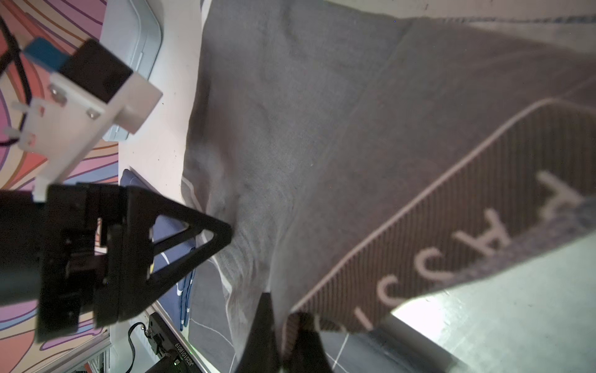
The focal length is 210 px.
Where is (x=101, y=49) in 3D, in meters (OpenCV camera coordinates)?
(-0.124, -0.085, 0.139)

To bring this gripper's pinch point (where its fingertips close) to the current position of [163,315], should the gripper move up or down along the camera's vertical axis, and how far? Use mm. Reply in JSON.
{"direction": "down", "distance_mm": 160}

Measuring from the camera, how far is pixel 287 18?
0.517 ft

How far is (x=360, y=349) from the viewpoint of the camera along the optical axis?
0.176 meters

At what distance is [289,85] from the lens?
0.533ft

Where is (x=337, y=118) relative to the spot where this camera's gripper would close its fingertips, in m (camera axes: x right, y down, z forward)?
(0.034, -0.094, 0.051)

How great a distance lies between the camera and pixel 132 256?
0.125 metres

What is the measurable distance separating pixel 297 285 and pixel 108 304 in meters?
0.109

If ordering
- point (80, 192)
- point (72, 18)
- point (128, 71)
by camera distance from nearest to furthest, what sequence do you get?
point (80, 192), point (128, 71), point (72, 18)

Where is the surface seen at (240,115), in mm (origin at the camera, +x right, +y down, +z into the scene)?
(-45, -61, 193)

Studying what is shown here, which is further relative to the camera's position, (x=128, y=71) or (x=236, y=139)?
(x=236, y=139)

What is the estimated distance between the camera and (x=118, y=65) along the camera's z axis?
14.3 centimetres

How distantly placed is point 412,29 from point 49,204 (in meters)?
0.219

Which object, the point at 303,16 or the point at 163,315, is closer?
the point at 303,16

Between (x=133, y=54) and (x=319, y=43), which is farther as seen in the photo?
(x=133, y=54)

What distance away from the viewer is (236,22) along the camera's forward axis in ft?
0.616

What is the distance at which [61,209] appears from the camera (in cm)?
10.9

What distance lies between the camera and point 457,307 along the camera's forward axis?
13.7 centimetres

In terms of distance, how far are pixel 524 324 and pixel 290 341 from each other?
150 mm

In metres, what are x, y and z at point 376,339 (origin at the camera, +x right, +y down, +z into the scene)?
(0.071, 0.116, 0.168)

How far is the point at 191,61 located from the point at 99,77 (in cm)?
12.4

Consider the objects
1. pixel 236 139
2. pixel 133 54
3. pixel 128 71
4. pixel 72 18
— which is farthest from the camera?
pixel 72 18

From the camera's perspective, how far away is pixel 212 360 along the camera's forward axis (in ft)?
0.892

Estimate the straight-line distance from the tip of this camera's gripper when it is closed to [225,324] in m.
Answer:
0.203

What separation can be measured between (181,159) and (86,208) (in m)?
0.168

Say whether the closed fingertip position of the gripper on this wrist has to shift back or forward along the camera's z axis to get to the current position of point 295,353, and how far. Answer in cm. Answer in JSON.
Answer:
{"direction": "back", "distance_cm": 3.2}

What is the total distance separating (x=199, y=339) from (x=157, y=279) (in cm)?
20.2
